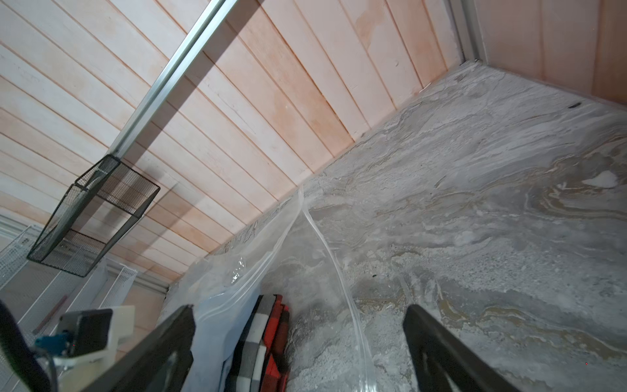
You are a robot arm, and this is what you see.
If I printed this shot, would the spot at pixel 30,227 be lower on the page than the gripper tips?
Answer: No
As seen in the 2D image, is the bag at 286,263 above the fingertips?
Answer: Yes
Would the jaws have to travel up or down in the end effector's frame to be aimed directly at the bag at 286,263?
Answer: Down
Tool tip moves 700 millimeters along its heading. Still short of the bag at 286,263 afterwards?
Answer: No
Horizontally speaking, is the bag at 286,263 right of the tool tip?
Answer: No
